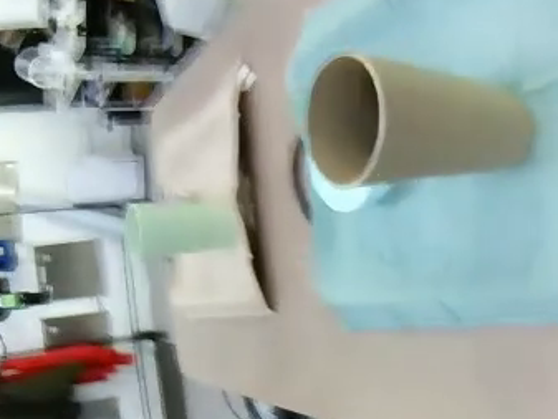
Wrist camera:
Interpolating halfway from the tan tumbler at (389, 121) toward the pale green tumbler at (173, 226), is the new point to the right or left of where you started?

left

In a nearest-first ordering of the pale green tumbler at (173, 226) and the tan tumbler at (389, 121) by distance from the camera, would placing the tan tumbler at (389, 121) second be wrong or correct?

wrong

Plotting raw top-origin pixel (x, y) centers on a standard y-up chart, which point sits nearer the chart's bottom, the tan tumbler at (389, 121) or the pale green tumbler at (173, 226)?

the tan tumbler

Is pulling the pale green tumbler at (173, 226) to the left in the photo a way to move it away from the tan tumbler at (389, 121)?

yes

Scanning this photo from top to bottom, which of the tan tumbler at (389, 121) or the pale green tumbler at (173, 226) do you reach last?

the pale green tumbler

